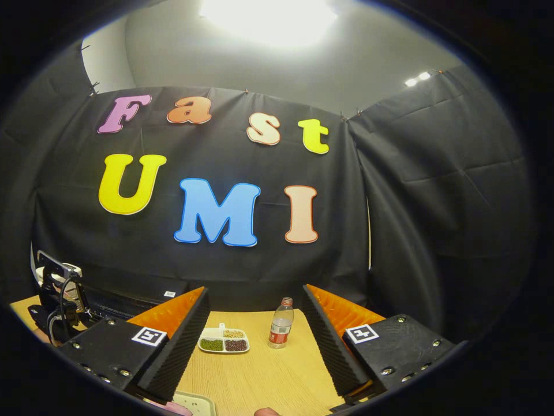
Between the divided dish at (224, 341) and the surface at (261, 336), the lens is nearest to the divided dish at (224, 341).
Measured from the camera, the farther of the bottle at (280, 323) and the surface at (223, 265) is the surface at (223, 265).
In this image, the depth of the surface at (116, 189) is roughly five hundred seventeen millimetres.
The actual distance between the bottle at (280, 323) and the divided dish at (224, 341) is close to one hundred ninety-six millimetres.
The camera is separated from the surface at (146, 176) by five hundred eighty-one millimetres.
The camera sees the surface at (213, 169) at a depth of six hundred ninety-nine millimetres.
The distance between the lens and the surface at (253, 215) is seven hundred twenty-seven millimetres.
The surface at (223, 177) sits seven hundred nine millimetres from the camera.
